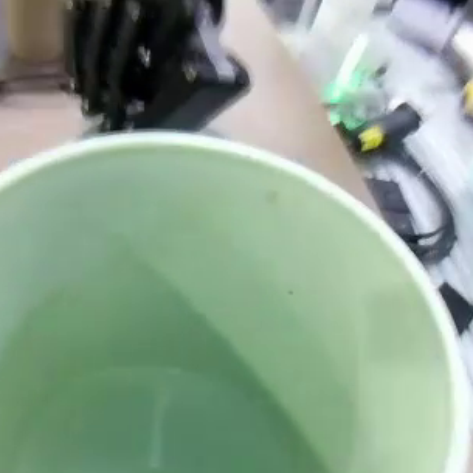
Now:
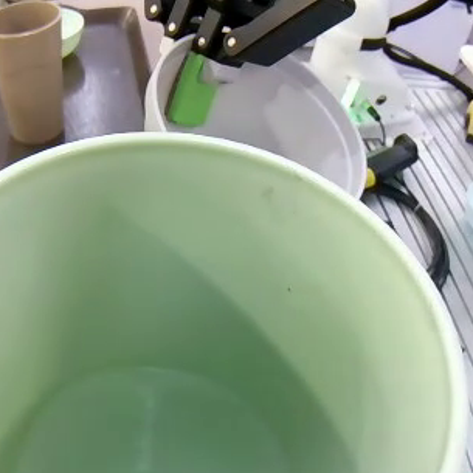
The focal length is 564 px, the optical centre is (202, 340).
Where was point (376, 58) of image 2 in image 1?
[378, 28]
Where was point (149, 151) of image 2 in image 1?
moved
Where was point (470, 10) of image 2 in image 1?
[453, 9]
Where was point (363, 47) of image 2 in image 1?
[373, 11]
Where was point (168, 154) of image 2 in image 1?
moved
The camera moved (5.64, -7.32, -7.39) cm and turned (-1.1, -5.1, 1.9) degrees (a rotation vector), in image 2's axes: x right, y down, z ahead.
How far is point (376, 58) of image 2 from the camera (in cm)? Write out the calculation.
Same point in image 1: (378, 28)
Lens distortion: too large to triangulate
Depth ≈ 83.2 cm
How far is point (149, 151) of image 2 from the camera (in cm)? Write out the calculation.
Same point in image 1: it moved, so can't triangulate
Depth ≈ 10.4 cm
